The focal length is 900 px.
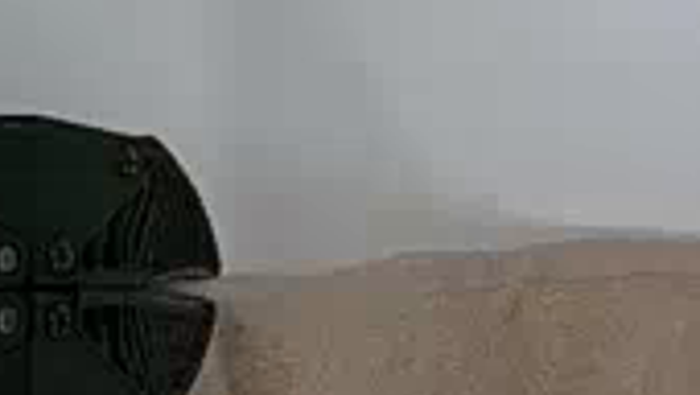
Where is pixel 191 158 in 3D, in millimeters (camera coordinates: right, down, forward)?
(-48, -12, 300)

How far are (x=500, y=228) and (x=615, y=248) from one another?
0.162 ft

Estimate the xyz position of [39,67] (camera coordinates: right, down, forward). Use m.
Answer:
(-0.088, -0.037, 0.286)

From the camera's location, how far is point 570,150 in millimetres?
337

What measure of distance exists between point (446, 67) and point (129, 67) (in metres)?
0.104

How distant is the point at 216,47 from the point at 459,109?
3.35 inches

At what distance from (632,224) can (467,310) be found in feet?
0.270

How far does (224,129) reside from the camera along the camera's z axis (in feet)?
0.992

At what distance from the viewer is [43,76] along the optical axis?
0.938 feet

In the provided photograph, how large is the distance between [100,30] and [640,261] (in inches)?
8.22

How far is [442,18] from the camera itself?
0.318 m

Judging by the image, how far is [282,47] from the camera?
304mm

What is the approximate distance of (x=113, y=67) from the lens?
29.1 cm

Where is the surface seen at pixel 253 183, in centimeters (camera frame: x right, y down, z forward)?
(-3.0, -0.4, 30.6)

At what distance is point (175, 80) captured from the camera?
296mm

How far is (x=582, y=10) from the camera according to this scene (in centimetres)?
33.2

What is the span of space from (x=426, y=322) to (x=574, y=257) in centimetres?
6.5

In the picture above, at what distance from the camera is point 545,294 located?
0.330 metres
